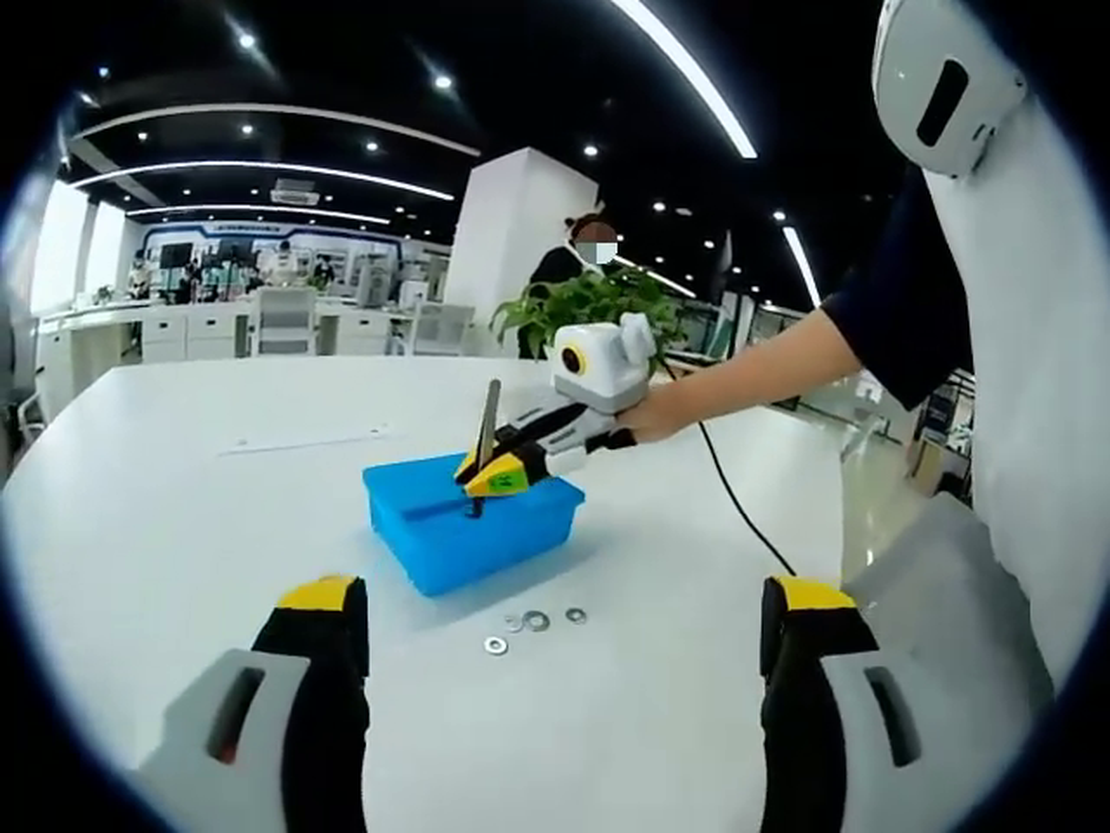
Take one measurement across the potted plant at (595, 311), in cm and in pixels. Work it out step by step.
Physical size ~ 39.8 cm
Edge pixels: (497, 310), (677, 312)
Size in pixels = sqrt((677 - 497)**2 + (312 - 310)**2) = 180 px
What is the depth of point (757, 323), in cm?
519.4
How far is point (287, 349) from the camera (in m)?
1.94
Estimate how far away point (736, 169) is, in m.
2.64
